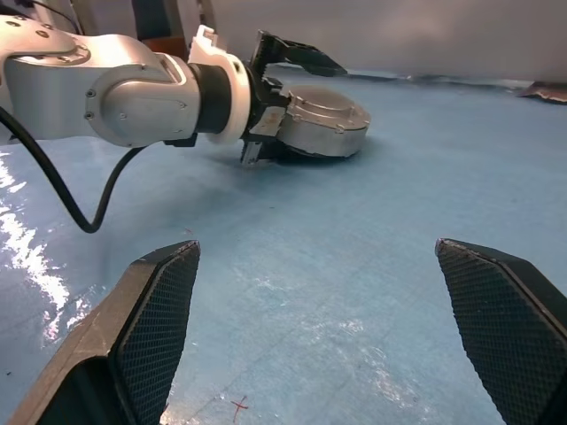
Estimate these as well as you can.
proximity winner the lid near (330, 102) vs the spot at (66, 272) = The spot at (66, 272).
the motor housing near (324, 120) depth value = 12.4 inches.
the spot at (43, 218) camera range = 12.0 inches.
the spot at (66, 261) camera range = 9.7 inches.
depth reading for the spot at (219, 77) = 9.9 inches.
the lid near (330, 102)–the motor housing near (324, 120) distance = 1.0 inches.
